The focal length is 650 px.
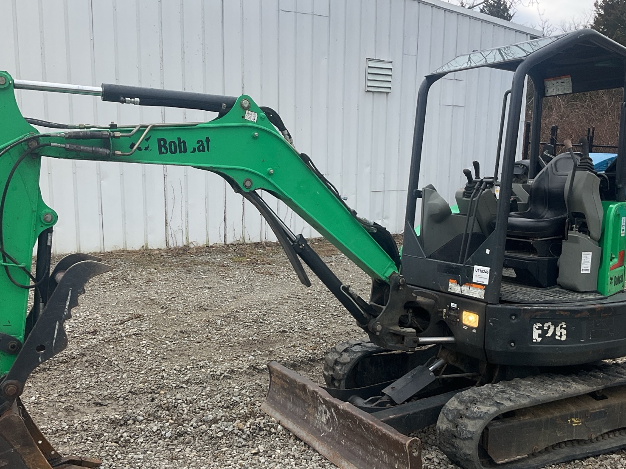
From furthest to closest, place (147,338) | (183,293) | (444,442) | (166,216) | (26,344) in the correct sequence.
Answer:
(166,216), (183,293), (147,338), (444,442), (26,344)

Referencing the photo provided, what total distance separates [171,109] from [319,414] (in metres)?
6.72

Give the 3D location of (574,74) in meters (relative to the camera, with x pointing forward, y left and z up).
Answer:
(4.81, -1.93, 1.18)

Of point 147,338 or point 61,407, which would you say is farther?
point 147,338

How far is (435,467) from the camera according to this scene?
3909 millimetres

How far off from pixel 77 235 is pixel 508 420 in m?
7.13

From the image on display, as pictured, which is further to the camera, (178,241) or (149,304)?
(178,241)

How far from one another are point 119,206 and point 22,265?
6512 mm

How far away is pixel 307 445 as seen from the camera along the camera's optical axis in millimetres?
4097

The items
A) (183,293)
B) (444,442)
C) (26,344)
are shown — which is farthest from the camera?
(183,293)

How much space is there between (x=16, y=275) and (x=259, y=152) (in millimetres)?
1401

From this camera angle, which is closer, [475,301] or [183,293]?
[475,301]

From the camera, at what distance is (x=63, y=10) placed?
8.92 meters

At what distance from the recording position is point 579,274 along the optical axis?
13.7ft

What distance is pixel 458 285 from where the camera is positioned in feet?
13.3

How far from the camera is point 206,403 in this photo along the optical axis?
4.74 meters

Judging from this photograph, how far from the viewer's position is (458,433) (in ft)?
12.1

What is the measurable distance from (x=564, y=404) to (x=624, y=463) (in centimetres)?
50

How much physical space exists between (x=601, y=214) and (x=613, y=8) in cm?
3212

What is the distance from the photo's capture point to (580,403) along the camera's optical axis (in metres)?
4.16

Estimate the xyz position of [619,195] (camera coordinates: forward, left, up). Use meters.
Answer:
(4.42, -2.10, 0.27)

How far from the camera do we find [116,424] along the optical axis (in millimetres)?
4372

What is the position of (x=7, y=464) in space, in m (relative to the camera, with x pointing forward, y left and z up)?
(3.18, 1.50, -1.13)
